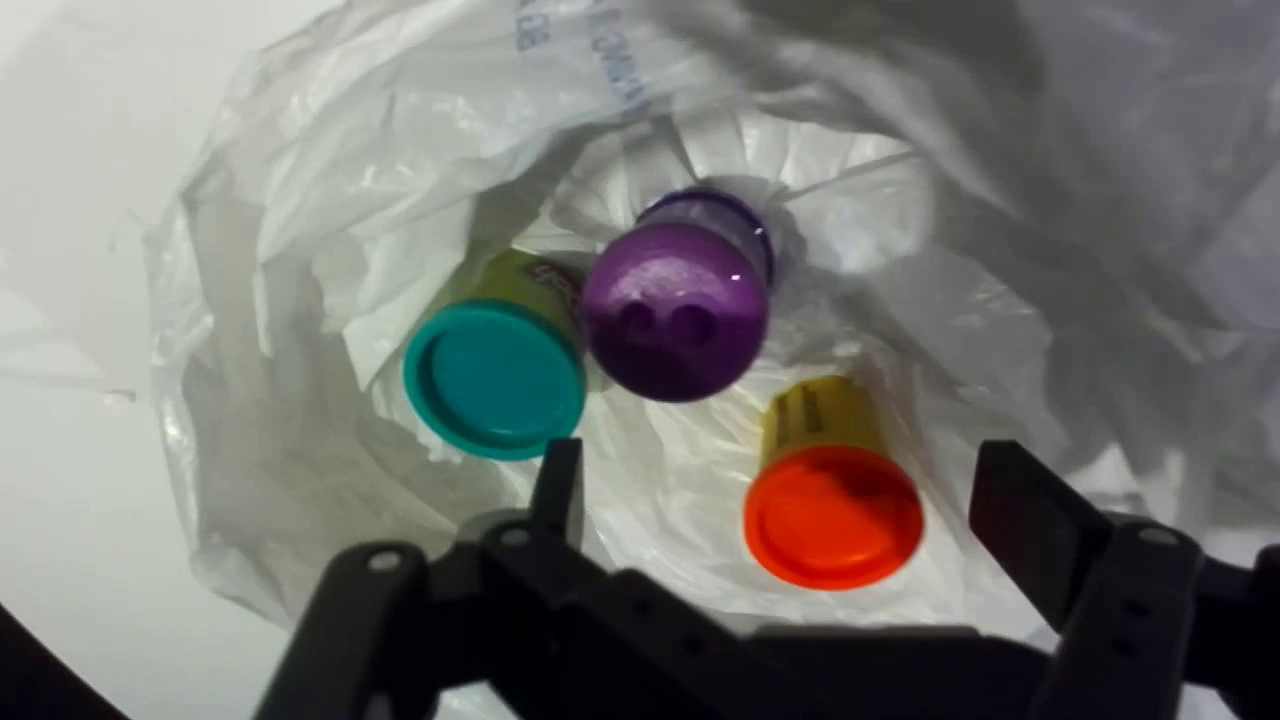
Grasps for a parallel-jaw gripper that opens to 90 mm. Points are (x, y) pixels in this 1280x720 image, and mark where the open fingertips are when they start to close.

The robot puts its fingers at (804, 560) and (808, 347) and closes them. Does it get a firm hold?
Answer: Yes

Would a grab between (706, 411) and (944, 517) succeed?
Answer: Yes

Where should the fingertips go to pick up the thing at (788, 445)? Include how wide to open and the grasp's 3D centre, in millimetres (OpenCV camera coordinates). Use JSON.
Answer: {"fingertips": [[715, 467], [952, 462]], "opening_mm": 73, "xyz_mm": [59, 32, 232]}

